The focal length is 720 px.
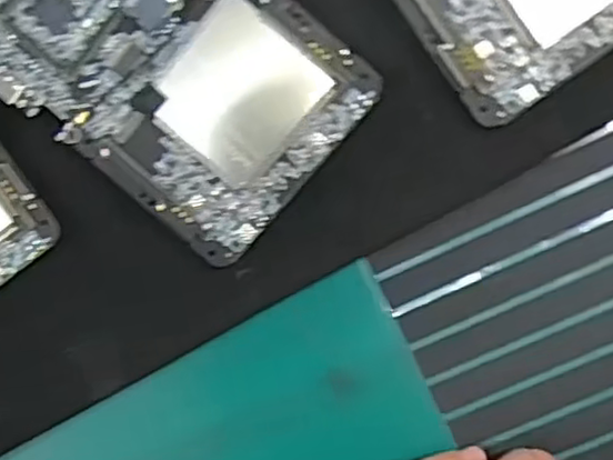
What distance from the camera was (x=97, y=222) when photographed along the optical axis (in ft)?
0.71

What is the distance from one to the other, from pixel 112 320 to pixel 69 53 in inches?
3.24

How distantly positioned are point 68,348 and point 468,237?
0.434 feet

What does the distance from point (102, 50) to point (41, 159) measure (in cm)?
3.7

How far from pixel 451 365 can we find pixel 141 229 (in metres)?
0.11

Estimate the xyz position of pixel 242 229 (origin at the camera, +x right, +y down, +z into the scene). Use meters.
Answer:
(-0.020, 0.000, 0.222)

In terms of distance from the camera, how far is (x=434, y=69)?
0.748 feet

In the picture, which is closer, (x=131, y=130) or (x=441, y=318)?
(x=131, y=130)

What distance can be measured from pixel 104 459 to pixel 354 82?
0.14 m

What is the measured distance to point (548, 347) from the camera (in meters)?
0.24

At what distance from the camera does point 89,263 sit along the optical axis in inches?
8.49

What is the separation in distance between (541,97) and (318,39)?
6.6 centimetres

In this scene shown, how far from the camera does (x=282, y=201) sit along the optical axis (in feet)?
0.73

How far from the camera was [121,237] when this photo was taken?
21.8cm

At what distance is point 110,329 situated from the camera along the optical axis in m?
0.22

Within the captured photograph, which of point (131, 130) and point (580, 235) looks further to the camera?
point (580, 235)

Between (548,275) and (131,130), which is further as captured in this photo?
(548,275)

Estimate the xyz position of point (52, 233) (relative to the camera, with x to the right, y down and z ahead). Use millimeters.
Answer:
(-77, 1, 210)

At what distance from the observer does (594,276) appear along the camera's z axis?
246 millimetres

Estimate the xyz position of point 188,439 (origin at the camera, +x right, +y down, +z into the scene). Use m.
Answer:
(-0.039, 0.070, 0.232)

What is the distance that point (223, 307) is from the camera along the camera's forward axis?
227 millimetres
